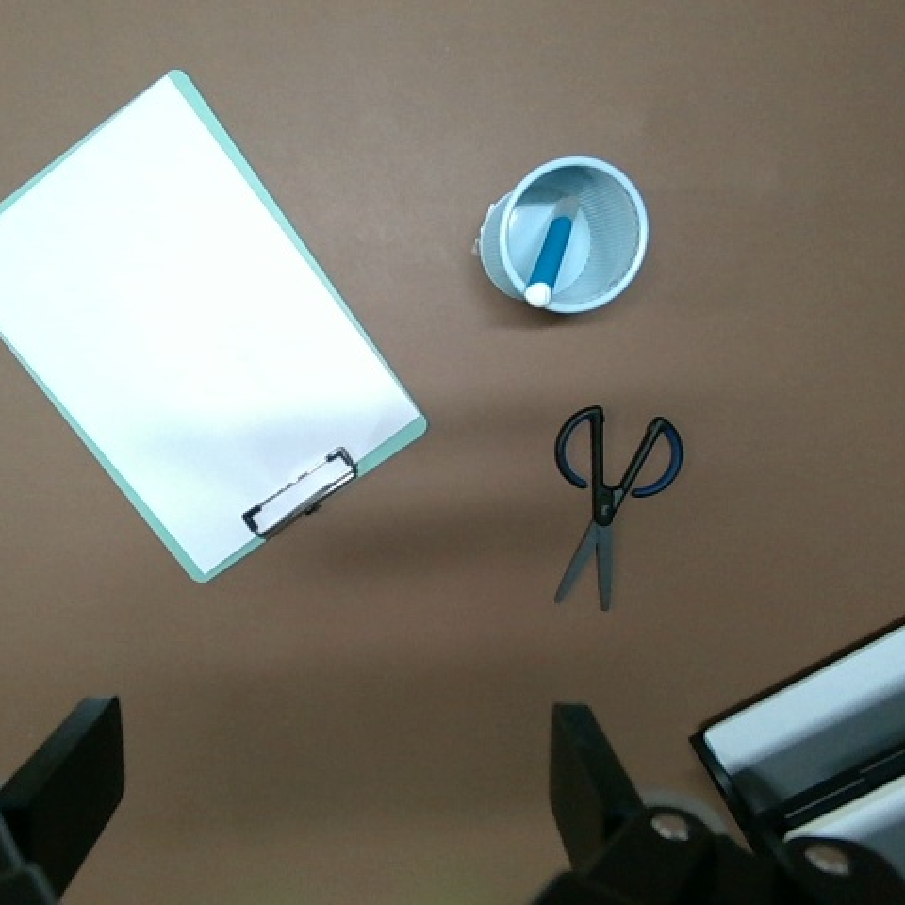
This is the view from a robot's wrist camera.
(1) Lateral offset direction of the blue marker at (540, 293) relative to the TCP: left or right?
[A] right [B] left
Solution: A
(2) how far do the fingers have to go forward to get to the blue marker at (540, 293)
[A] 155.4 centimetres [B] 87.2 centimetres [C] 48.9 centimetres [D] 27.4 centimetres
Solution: D
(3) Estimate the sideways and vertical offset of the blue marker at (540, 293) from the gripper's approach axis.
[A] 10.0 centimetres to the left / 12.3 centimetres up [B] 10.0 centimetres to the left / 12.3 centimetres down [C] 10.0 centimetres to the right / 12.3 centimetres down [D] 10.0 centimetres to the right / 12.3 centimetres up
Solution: D
